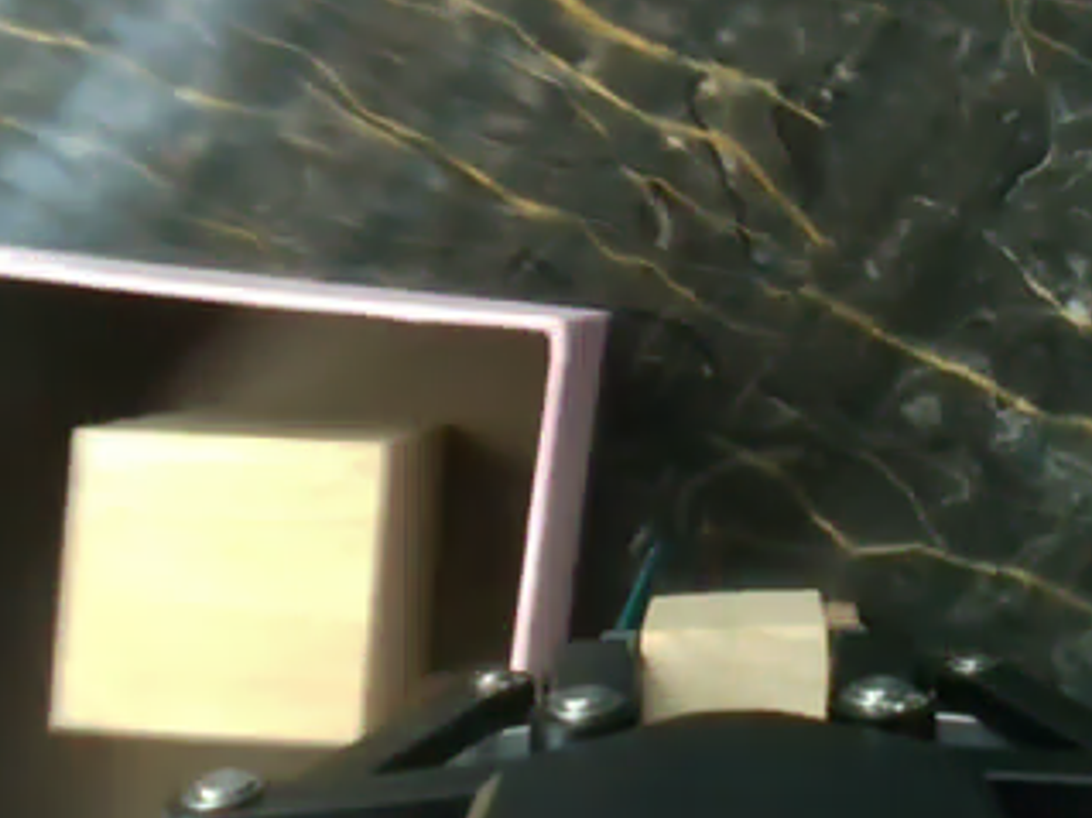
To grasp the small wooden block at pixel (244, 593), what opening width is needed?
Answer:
I'd estimate 7.2 cm.
